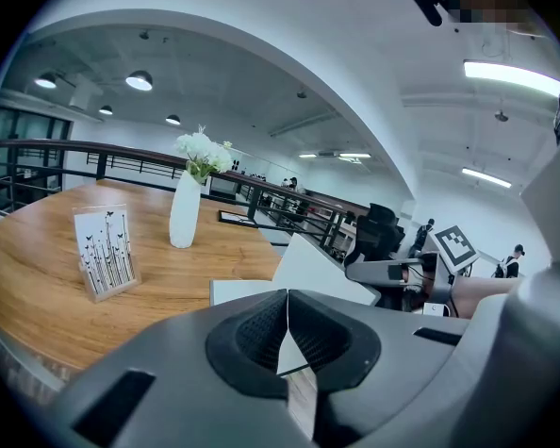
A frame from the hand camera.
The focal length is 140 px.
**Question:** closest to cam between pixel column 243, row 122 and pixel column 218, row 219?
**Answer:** pixel column 218, row 219

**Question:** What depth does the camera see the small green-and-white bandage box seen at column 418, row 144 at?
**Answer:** can't see any small green-and-white bandage box

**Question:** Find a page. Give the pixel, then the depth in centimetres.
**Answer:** column 239, row 291, 29 centimetres

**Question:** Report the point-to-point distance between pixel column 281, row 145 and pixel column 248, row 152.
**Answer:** 140 centimetres

